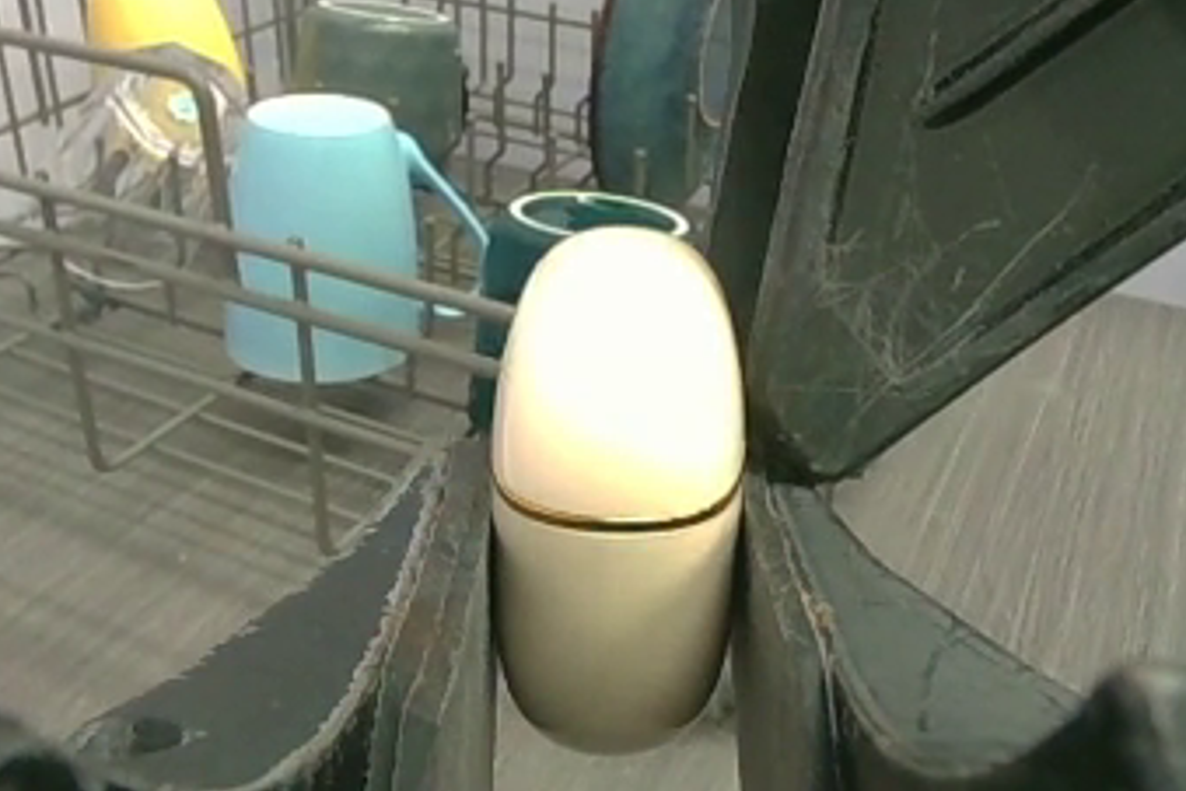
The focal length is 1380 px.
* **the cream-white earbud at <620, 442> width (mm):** 21
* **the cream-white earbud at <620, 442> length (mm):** 49
